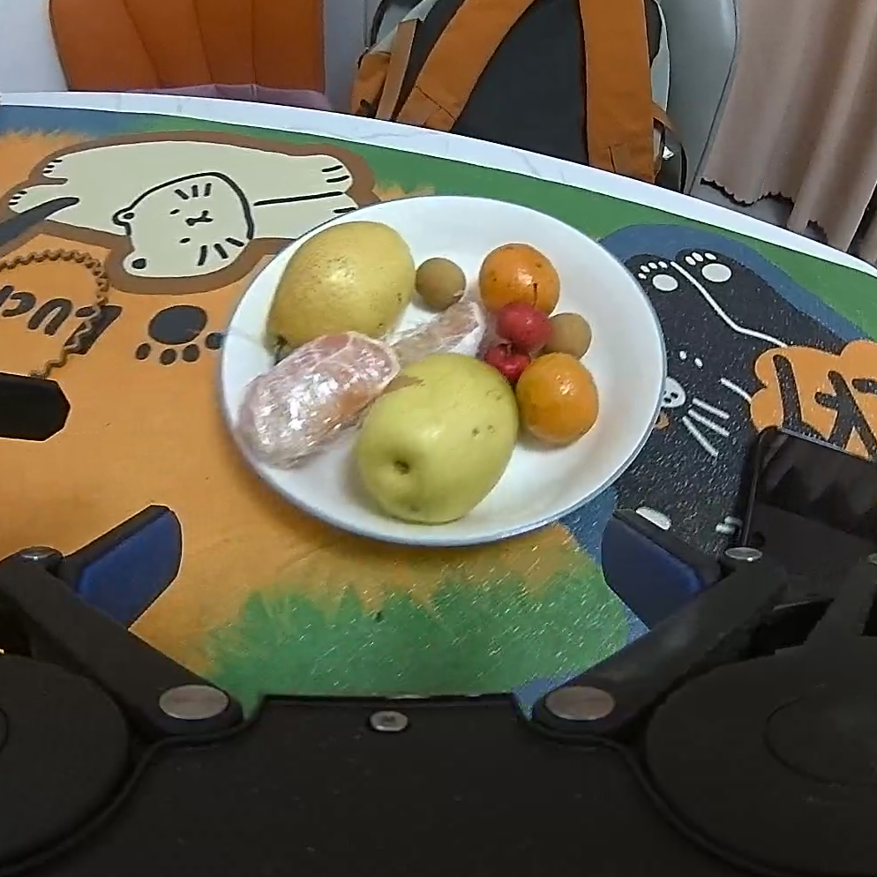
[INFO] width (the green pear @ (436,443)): 7 cm
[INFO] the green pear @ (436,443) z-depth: 24 cm
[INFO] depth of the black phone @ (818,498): 26 cm
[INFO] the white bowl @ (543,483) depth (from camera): 27 cm
